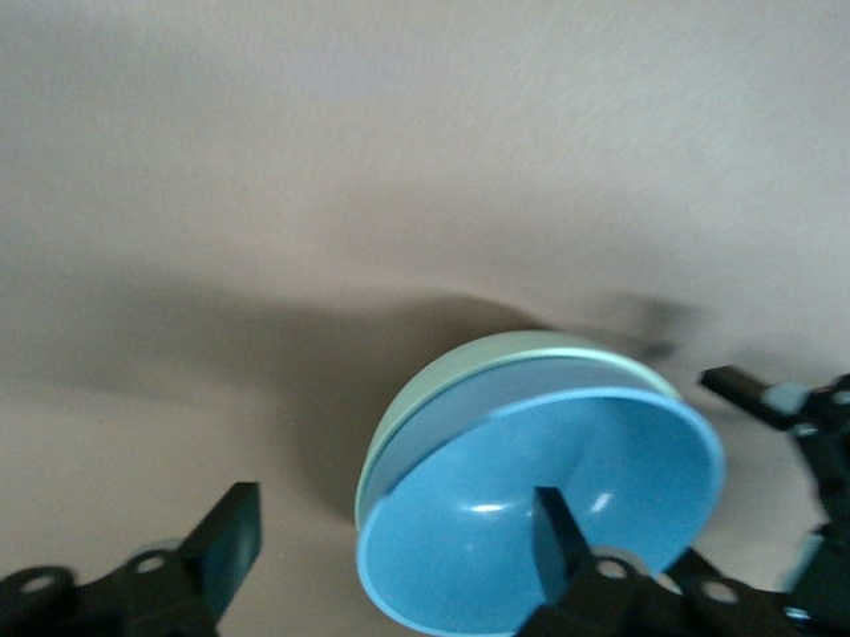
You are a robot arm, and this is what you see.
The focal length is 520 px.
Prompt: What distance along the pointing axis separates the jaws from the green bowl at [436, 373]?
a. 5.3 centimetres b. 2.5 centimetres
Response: b. 2.5 centimetres

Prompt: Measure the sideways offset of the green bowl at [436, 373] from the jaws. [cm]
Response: 1.3 centimetres right

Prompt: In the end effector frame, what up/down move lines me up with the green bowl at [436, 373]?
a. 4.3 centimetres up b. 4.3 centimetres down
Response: a. 4.3 centimetres up

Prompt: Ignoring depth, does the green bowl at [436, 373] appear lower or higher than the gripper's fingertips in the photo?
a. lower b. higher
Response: b. higher

